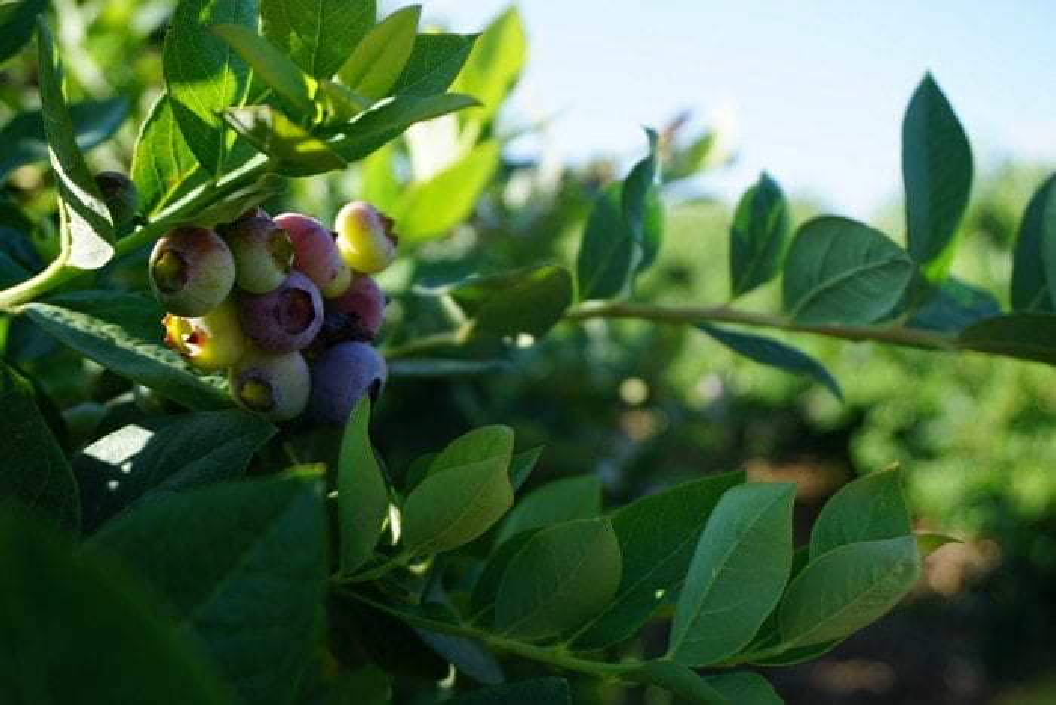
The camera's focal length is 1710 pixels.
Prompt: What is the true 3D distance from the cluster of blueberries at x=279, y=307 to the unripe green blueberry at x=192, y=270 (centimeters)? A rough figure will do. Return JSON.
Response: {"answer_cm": 2}

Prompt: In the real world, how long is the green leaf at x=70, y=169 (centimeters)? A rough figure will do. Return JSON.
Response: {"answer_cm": 4}

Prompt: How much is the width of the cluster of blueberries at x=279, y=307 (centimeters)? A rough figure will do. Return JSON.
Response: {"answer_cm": 4}

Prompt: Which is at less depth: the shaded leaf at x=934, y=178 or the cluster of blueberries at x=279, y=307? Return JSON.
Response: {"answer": "cluster of blueberries"}

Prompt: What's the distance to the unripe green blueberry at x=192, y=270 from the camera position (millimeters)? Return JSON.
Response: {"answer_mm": 246}

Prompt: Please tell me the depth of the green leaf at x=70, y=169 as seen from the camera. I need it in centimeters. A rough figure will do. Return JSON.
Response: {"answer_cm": 25}

